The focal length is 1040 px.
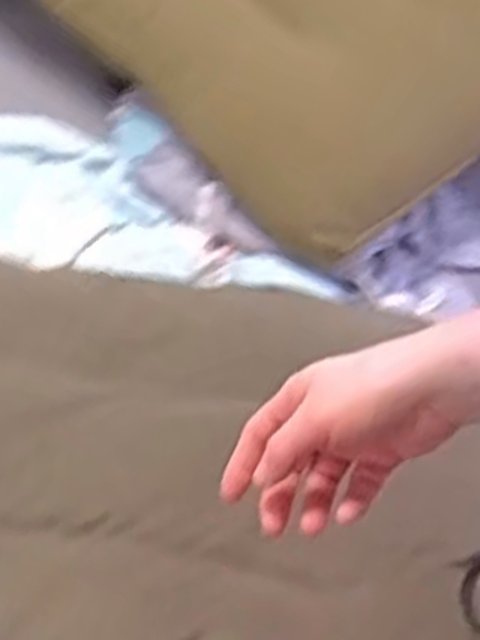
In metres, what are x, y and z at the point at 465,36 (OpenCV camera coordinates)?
(0.244, -0.306, 1.102)

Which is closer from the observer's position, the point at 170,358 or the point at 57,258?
the point at 170,358

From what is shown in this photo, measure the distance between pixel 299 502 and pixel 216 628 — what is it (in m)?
0.271

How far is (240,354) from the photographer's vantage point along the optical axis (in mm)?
950

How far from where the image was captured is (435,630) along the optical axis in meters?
0.815

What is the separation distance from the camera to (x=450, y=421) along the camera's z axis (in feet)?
1.772

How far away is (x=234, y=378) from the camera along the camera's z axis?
3.054 ft

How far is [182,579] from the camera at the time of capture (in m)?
0.858

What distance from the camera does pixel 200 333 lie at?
0.966m

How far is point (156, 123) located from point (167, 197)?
8.5 cm

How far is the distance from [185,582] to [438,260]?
45.2 centimetres

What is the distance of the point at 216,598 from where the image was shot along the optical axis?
2.764 feet

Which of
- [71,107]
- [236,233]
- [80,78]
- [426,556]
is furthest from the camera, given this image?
[71,107]

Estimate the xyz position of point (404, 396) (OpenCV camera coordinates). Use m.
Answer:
(0.084, 0.039, 0.535)

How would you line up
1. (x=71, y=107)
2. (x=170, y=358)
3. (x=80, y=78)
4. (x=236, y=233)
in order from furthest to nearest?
1. (x=71, y=107)
2. (x=80, y=78)
3. (x=236, y=233)
4. (x=170, y=358)

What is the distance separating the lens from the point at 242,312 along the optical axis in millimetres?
986

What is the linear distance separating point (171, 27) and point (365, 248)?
30.9cm

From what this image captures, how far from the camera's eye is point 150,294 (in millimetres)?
1009

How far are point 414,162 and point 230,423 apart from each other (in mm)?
397

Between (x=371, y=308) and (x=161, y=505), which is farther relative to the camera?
(x=371, y=308)

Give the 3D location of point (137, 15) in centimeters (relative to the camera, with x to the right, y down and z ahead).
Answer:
(-10.7, -31.7, 105.8)

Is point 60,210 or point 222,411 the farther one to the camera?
point 60,210

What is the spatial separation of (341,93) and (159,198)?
22.5 cm
